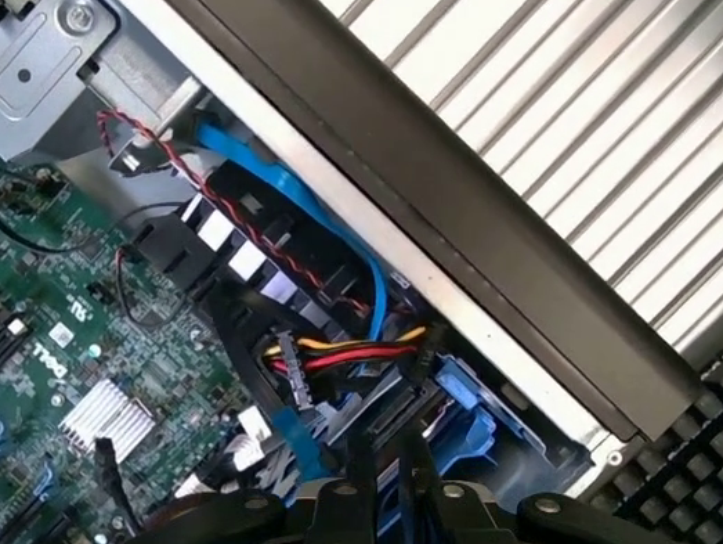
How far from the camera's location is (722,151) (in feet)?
1.198

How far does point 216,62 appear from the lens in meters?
0.184

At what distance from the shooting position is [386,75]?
18.9cm

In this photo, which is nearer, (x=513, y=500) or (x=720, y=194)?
(x=513, y=500)

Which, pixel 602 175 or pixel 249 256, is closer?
pixel 249 256

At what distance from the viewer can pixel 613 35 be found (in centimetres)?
36.2

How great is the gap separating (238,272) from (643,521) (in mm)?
286

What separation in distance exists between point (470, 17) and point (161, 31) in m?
0.238

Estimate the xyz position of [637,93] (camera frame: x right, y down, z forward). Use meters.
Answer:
(0.180, -0.116, 0.364)

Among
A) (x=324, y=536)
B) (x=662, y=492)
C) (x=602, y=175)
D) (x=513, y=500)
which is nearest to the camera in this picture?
(x=324, y=536)

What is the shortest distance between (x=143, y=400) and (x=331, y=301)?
0.558 ft

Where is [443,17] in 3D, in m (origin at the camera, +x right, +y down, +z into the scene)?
(0.052, -0.164, 0.360)

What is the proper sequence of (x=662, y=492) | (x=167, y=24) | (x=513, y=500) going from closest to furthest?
(x=167, y=24)
(x=513, y=500)
(x=662, y=492)

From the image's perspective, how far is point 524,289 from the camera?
0.185 meters

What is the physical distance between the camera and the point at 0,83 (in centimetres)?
25.2

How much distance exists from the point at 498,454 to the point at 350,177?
0.455 ft

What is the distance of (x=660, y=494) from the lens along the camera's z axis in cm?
32.9

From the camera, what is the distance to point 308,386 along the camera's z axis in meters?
0.161

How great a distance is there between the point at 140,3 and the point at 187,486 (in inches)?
9.20

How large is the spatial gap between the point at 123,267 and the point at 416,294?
0.712 feet

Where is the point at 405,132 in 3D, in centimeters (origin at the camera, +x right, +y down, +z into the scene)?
(1.5, -4.6, 18.4)

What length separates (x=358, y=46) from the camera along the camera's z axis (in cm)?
19.0

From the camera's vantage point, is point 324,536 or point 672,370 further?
point 672,370
